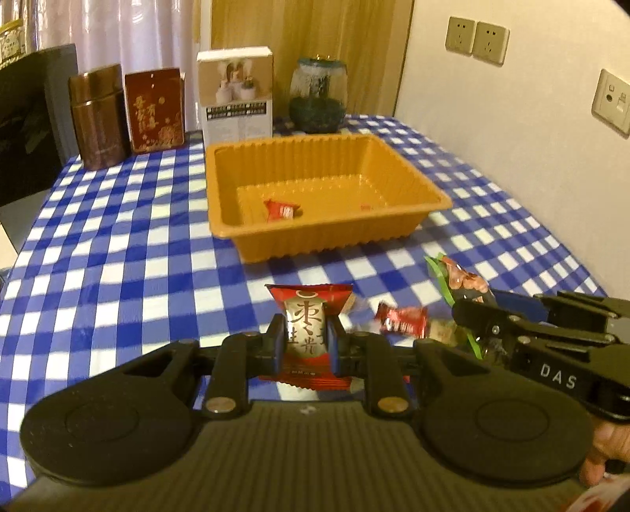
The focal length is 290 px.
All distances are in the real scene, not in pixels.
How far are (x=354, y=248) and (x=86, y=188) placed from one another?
0.47 meters

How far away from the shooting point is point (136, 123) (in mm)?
452

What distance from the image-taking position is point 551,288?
31.5 cm

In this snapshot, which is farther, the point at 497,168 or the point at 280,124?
the point at 280,124

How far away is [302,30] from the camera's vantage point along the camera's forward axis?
1.758ft

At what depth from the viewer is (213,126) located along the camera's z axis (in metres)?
0.49

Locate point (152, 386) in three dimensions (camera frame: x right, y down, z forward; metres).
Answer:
(-0.039, 0.035, 0.060)

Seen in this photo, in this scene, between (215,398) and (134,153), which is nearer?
(215,398)

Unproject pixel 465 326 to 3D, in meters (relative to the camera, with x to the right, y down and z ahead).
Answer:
(0.107, 0.053, 0.175)

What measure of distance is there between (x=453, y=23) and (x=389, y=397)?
76.9 centimetres

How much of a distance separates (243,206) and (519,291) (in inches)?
15.47

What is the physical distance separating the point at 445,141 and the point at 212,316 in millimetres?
661

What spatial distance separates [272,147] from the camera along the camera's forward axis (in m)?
0.42

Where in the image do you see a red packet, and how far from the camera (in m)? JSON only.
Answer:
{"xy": [306, 335], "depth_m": 0.146}

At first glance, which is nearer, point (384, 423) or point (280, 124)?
point (384, 423)

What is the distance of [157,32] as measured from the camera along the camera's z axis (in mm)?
942

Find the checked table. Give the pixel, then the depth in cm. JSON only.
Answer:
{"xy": [117, 256], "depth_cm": 30.1}

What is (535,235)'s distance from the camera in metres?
0.41

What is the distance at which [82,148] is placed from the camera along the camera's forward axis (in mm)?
415

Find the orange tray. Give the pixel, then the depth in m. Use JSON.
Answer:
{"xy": [398, 232], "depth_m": 0.356}
